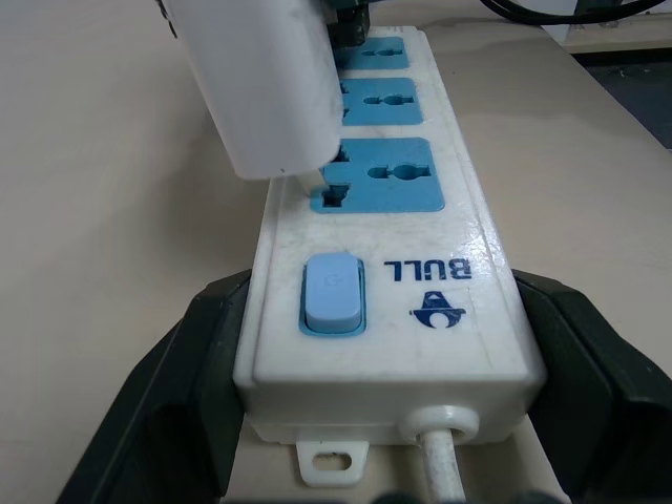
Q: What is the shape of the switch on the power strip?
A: The switch is a rectangle with rounded corners.
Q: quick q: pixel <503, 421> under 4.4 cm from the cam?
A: no
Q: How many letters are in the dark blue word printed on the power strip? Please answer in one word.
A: Four
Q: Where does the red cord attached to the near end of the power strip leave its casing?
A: The cord is white rather than red, and it leaves through a round collar on the near end of the casing.
